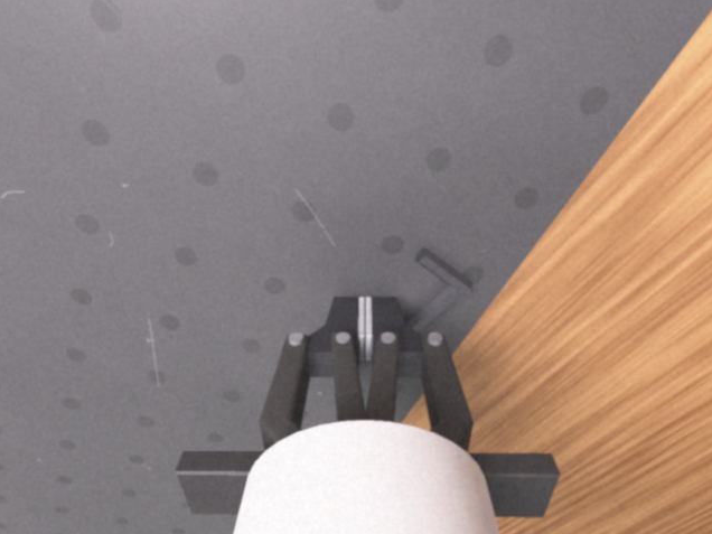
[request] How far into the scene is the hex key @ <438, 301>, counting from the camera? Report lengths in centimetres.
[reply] It's roughly 16.0 centimetres from the lens.
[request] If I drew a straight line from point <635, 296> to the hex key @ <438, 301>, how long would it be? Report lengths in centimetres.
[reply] It's about 8.3 centimetres.
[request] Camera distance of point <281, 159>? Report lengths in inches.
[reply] 5.3 inches.
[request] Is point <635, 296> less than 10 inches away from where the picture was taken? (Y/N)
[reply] Y
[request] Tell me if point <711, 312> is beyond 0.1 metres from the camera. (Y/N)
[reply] Y
